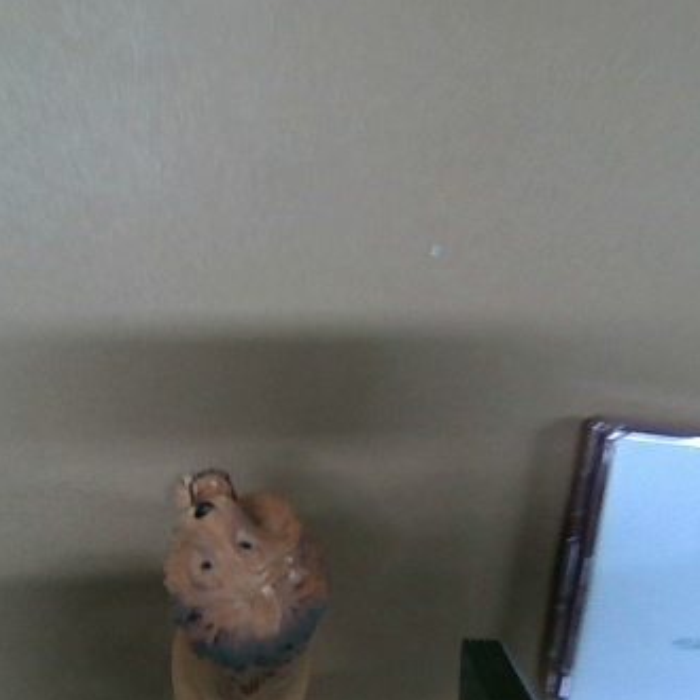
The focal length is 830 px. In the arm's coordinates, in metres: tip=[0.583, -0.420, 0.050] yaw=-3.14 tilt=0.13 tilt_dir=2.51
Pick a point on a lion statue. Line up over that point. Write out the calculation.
Lion statue: pixel (240, 667)
Going straight down, the gripper lands at: (220, 657)
Offset right in the image ≈ 0.004 m
Offset up in the image ≈ -0.002 m
Image right, in the arm's axes = (cos(yaw), sin(yaw)) = (cos(-3.14), sin(-3.14)) = (-1.000, -0.002)
Image up, in the arm's axes = (-sin(yaw), cos(yaw)) = (0.002, -1.000)
Move = offset right · image right + offset up · image up = 0.004 · (-1.000, -0.002) + (-0.002) · (0.002, -1.000) = (-0.004, 0.002) m
New position = tip + move = (0.583, -0.420) + (-0.004, 0.002) = (0.579, -0.418) m
Length of the move = √((-0.004)² + 0.002²) = 0.004 m
Lined up to begin with (within 0.02 m)? 0.004 < 0.02, so yes
